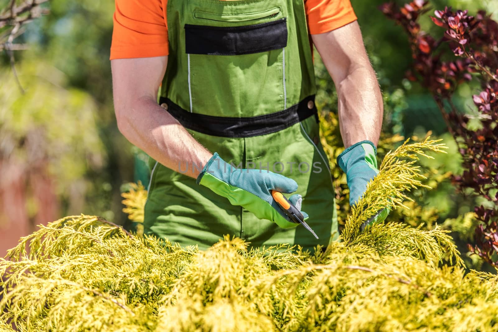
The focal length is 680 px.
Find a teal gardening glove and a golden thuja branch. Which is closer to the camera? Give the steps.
Teal gardening glove: at (251, 189), depth ≈ 151.0 cm
Golden thuja branch: at (391, 184), depth ≈ 136.2 cm
Comparison: 136.2 < 151.0
Answer: golden thuja branch
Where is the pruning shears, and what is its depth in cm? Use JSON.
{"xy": [291, 210], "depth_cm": 148.6}
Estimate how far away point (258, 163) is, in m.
1.74
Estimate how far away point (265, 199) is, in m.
1.50
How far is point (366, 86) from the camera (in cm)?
170.8
